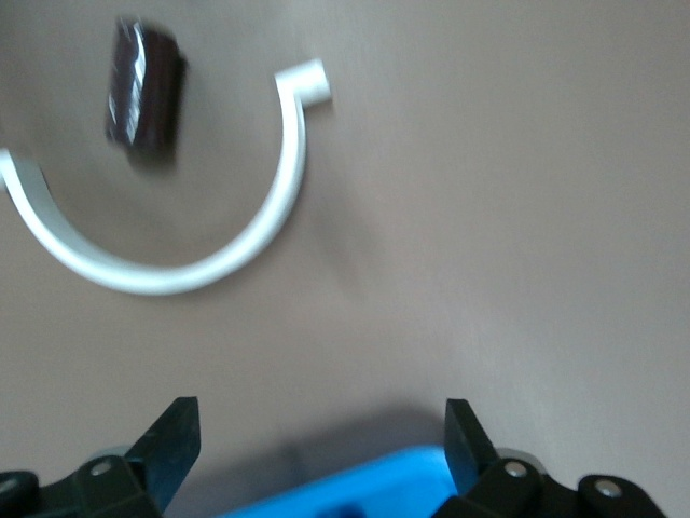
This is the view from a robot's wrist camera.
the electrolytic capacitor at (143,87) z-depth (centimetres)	21.1
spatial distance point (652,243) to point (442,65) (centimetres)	15.7
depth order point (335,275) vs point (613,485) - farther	point (335,275)
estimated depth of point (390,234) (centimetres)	24.0
